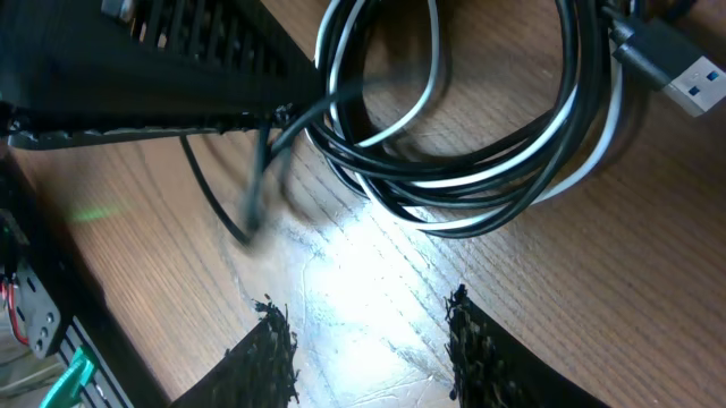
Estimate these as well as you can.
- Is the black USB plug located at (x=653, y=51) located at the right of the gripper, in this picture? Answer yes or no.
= yes
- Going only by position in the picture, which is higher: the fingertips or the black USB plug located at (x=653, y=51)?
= the black USB plug located at (x=653, y=51)
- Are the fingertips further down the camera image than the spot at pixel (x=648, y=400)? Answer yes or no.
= no
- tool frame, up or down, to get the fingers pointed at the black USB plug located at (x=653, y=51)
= up
